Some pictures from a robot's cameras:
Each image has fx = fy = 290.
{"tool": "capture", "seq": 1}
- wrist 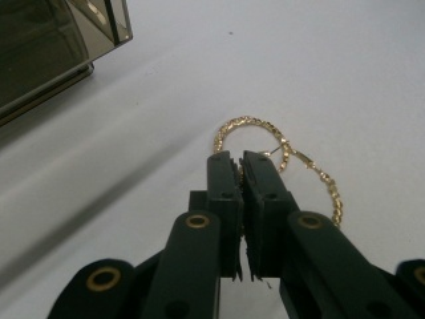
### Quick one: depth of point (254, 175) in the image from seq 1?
Approx. 9.1 cm.

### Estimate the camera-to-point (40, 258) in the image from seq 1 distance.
Approx. 13.1 cm.

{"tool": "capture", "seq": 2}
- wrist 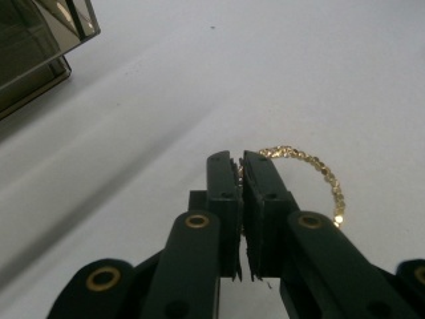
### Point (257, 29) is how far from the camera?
Approx. 20.6 cm.

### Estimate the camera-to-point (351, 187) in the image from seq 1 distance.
Approx. 16.0 cm.

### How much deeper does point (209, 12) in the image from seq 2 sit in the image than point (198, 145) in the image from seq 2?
Approx. 5.3 cm.

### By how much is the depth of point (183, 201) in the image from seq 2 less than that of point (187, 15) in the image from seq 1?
7.3 cm.

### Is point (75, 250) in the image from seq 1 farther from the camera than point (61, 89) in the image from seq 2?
No.

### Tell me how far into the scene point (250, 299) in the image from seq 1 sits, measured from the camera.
Approx. 13.0 cm.

